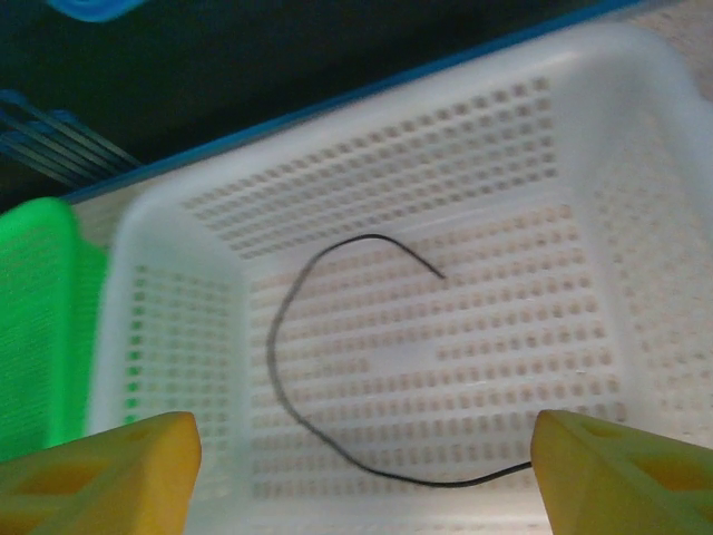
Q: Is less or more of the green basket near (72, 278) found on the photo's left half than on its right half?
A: more
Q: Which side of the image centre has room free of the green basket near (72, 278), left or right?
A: right
